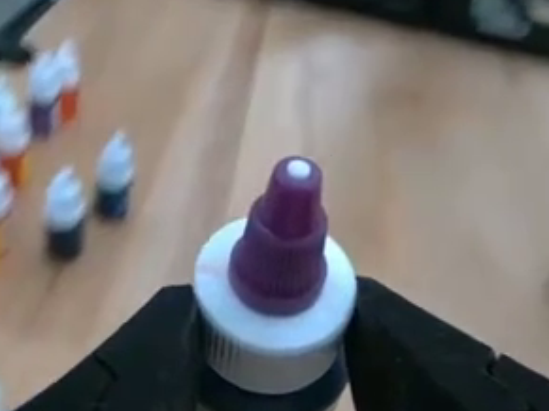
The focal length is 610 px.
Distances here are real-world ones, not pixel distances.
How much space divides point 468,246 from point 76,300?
23.3 cm

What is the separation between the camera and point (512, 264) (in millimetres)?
375

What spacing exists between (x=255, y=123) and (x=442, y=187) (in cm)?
13.4

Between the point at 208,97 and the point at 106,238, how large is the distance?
0.552 ft

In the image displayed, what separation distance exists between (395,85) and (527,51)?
196mm

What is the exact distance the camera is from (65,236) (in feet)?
0.93

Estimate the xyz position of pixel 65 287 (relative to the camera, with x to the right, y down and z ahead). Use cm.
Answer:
(-10.0, 3.9, 28.3)

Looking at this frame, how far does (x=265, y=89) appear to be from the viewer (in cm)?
47.3

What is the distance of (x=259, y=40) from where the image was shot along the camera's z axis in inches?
21.13

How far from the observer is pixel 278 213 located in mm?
85

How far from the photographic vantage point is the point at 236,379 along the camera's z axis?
96 millimetres

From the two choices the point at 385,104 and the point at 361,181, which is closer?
the point at 361,181

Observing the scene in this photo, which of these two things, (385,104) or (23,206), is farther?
(385,104)

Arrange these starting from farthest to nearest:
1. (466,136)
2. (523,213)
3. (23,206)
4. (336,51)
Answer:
(336,51) > (466,136) > (523,213) > (23,206)

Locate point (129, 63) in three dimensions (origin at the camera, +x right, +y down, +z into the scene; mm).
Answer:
(-112, -109, 459)

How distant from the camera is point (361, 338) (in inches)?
3.76

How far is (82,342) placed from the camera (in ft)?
0.86

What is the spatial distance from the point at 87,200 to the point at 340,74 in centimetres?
26.9

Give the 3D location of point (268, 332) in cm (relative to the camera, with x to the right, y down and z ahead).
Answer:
(-0.1, 1.9, 9.1)

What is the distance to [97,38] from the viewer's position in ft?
1.56

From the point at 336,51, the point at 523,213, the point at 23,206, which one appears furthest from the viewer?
the point at 336,51

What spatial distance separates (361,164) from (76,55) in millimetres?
228

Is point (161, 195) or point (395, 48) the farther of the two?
point (395, 48)
